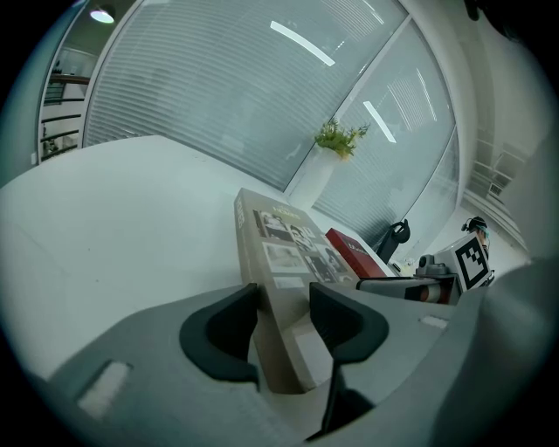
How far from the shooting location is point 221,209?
0.718 feet

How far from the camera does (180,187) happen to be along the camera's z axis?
0.647ft

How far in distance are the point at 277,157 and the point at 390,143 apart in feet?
2.181

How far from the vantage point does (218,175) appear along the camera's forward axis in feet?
1.069

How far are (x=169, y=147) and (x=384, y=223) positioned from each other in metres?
1.368

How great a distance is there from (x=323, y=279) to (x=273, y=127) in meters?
0.522

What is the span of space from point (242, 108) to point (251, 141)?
0.127 meters

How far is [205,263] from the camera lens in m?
0.126

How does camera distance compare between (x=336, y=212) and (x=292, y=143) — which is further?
(x=336, y=212)

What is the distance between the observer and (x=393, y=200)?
79.8cm

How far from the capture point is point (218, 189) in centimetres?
26.9

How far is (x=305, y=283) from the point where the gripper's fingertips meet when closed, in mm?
15

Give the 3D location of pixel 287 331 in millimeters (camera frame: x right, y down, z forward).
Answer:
(5, 79, 78)

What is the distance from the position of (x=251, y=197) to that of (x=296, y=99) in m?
0.490

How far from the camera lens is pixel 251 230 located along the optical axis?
129 millimetres

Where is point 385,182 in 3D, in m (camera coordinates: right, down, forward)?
(0.671, -0.248, 0.694)

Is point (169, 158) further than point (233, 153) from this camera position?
No

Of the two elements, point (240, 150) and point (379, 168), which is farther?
point (379, 168)

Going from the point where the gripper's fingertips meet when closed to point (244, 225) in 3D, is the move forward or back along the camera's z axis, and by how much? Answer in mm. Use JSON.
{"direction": "forward", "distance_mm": 30}

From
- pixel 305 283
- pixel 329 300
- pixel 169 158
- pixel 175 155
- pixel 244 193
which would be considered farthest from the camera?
pixel 175 155

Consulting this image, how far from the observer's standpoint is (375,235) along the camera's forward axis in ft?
3.201

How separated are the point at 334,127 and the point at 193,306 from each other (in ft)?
1.525

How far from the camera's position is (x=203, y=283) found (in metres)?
0.108

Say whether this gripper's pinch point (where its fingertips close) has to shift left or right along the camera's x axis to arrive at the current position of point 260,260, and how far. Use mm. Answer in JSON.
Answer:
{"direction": "left", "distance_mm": 25}

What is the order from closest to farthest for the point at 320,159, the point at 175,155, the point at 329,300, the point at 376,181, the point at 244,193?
the point at 329,300 < the point at 244,193 < the point at 175,155 < the point at 320,159 < the point at 376,181

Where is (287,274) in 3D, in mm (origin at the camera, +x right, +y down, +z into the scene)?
(6, 47, 112)

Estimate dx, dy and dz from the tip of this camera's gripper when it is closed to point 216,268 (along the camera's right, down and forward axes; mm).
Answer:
(-77, -3, 19)
